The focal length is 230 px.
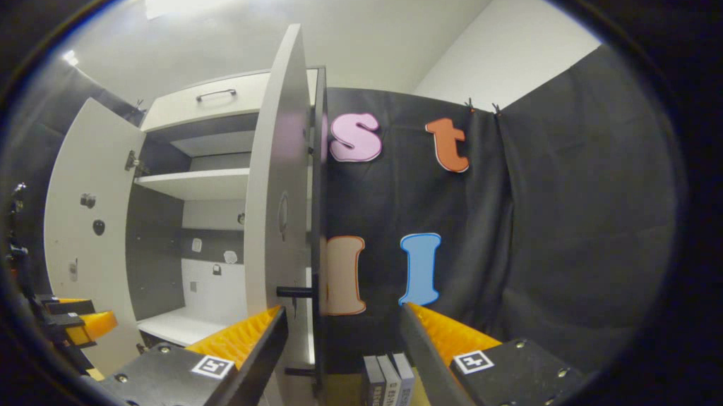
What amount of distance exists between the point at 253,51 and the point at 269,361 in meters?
2.012

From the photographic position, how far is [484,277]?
621mm

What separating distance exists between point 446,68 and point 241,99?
5.564 feet

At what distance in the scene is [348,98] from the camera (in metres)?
0.864

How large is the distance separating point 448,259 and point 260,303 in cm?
65.8

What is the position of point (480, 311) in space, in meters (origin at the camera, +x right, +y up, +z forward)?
(0.415, -0.407, 0.606)

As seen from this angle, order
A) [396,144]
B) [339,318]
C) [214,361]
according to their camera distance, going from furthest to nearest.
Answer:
1. [396,144]
2. [339,318]
3. [214,361]

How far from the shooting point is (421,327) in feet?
0.349

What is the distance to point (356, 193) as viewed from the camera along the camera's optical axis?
726 millimetres

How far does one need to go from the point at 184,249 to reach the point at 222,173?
0.461 meters

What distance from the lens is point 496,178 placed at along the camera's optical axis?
71.5 cm

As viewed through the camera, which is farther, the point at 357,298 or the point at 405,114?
the point at 405,114

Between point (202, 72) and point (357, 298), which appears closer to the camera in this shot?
point (357, 298)

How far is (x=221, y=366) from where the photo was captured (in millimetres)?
53

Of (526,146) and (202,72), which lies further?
(202,72)

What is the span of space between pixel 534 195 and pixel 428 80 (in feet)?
5.358

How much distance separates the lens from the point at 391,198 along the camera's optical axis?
2.379ft

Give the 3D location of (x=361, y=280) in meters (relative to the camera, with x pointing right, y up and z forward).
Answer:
(0.004, -0.271, 0.660)

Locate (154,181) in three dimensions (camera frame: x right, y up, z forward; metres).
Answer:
(-0.503, 0.071, 0.381)

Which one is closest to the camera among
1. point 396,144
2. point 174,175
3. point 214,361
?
point 214,361

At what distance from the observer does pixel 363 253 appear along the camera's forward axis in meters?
0.679

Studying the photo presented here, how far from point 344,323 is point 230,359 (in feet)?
2.140

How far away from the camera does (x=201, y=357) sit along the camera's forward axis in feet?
0.181
